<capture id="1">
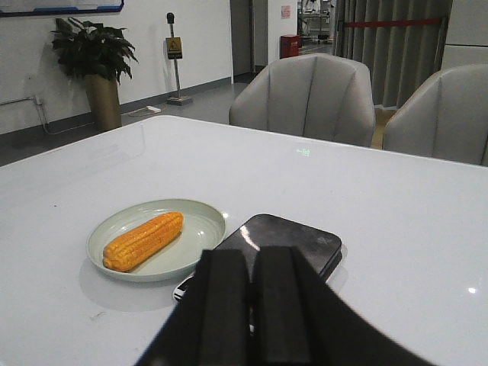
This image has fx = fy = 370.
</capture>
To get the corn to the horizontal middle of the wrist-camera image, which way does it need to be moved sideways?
right

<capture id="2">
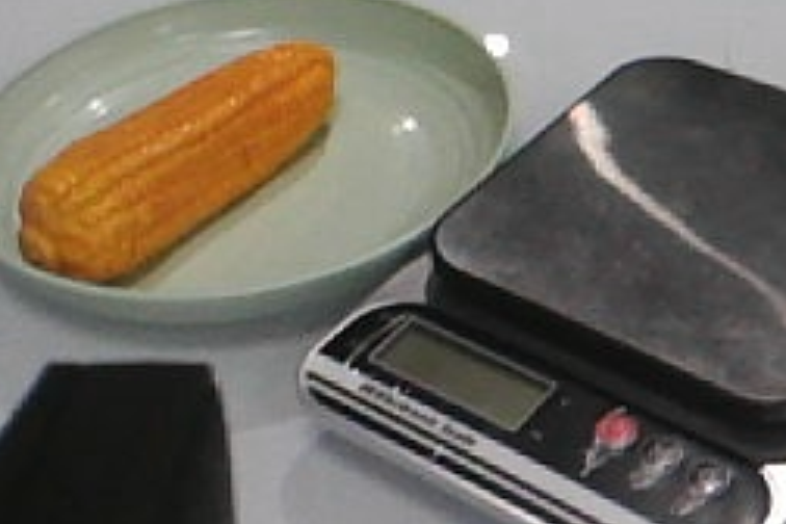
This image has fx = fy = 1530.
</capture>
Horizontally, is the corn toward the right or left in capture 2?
left

